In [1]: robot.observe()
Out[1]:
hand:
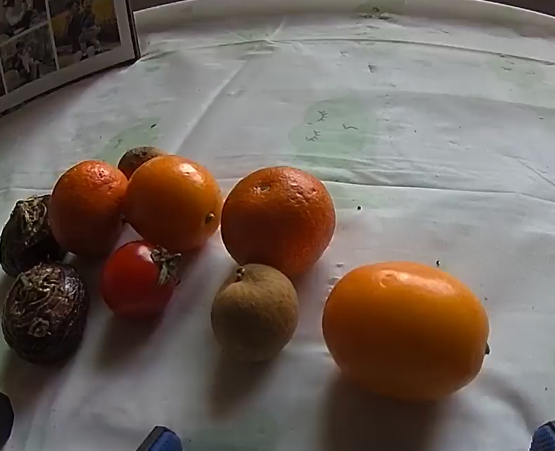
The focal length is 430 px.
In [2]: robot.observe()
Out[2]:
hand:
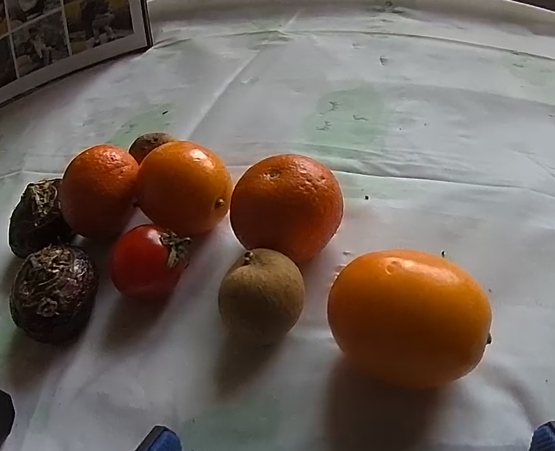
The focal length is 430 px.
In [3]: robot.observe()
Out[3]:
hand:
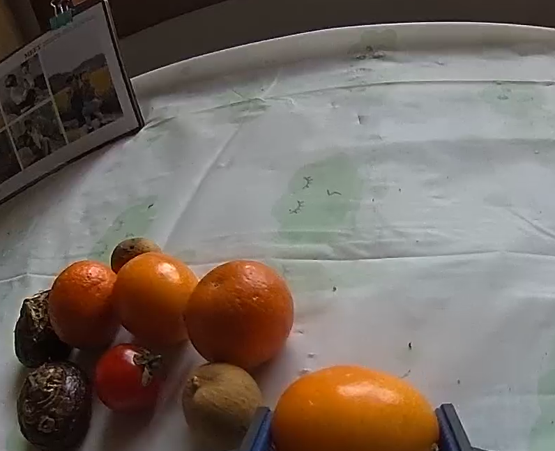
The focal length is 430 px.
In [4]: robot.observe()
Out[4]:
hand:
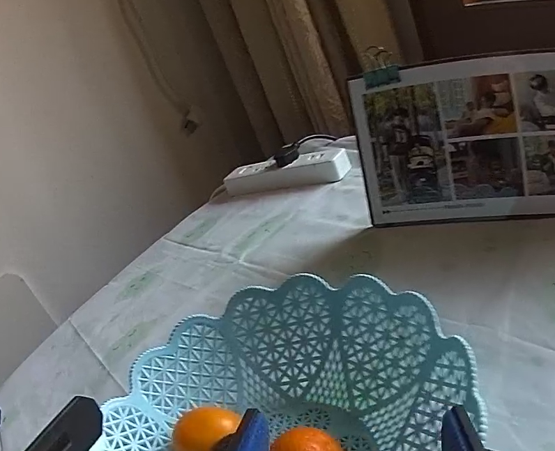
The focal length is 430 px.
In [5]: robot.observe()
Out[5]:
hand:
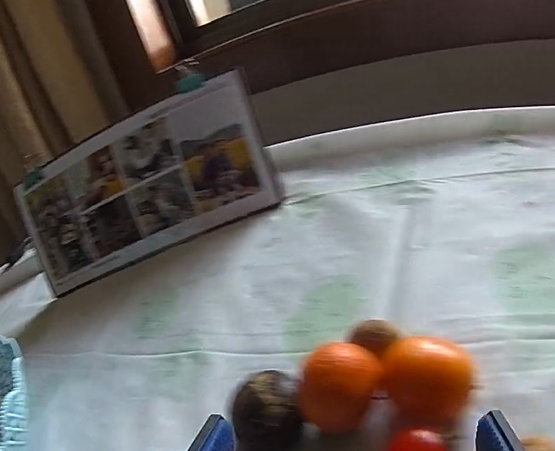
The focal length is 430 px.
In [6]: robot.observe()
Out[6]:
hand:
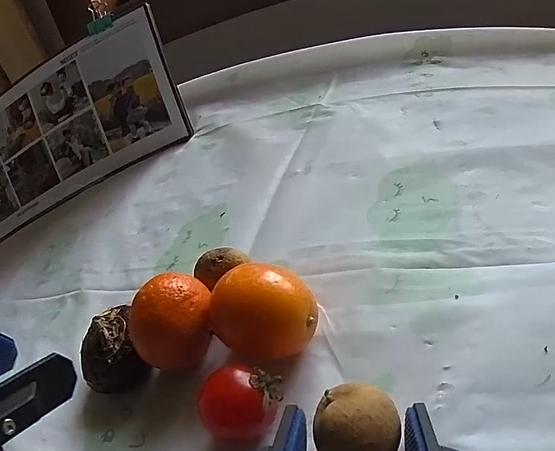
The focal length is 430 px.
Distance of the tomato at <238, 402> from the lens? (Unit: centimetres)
13.0 cm

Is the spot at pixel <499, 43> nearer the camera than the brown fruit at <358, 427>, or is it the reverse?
the brown fruit at <358, 427>

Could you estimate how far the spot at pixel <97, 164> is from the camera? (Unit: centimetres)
40.7 cm

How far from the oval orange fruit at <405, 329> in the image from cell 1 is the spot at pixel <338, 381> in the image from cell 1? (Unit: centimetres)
3.3 cm

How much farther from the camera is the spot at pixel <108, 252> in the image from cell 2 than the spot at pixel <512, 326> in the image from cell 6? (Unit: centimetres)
4.5 cm

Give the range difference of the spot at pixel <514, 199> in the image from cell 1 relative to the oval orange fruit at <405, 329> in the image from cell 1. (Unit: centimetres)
6.8 cm

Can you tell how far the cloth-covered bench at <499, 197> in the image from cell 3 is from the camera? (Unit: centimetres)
18.3 cm

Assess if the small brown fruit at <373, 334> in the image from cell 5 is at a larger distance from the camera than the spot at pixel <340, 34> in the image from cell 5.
no

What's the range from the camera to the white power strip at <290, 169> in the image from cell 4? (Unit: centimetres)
57.3 cm

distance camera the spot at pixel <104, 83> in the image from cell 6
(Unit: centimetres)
38.3 cm

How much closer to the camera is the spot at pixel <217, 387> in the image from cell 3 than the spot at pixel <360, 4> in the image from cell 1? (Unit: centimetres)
25.3 cm

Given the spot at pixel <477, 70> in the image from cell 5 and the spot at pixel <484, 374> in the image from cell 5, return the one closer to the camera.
the spot at pixel <484, 374> in the image from cell 5

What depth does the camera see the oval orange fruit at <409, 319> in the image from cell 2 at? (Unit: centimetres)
9.9 cm

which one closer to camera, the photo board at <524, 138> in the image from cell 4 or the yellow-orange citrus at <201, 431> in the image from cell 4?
the yellow-orange citrus

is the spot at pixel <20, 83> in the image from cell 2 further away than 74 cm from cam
no

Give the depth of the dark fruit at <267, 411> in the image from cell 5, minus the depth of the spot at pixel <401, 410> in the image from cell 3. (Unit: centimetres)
8.6 cm

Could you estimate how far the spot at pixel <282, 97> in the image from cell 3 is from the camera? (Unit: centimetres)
34.3 cm

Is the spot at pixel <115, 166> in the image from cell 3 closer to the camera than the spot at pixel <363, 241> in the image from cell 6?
no

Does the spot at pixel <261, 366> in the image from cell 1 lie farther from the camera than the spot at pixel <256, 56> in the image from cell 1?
no

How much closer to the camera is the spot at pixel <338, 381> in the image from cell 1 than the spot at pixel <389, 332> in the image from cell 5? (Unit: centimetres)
7.5 cm

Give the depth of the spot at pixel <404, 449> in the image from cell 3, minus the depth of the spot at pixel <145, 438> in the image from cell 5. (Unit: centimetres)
-13.2 cm

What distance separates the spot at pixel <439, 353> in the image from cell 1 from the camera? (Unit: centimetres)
9.4 cm

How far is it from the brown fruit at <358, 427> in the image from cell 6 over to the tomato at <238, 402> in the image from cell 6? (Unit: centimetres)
4.3 cm

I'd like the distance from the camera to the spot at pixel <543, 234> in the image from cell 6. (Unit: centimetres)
16.0 cm

